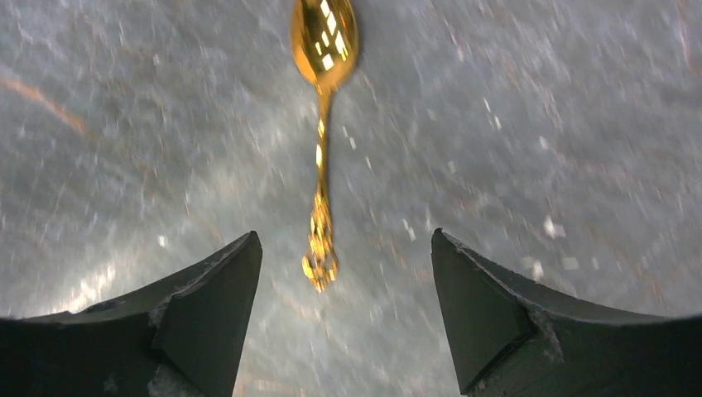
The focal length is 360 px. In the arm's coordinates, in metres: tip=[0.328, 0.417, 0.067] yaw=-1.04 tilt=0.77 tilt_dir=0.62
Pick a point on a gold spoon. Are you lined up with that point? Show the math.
Gold spoon: pixel (323, 24)
Spot straight below the gripper: (354, 217)
Error right in the picture ≈ -0.014 m
Error up in the picture ≈ 0.098 m
Picture right, in the arm's axes = (cos(yaw), sin(yaw)) = (cos(-1.04), sin(-1.04)) = (0.506, -0.862)
Picture up, in the arm's axes = (-sin(yaw), cos(yaw)) = (0.862, 0.506)
Move = error right × picture right + error up × picture up = -0.014 × (0.506, -0.862) + 0.098 × (0.862, 0.506) = (0.077, 0.062) m
Goal = tip + move = (0.328, 0.417) + (0.077, 0.062) = (0.405, 0.479) m
Length of the move = √(0.077² + 0.062²) = 0.099 m
Lined up (within 0.02 m)? 0.099 ≥ 0.02, so no
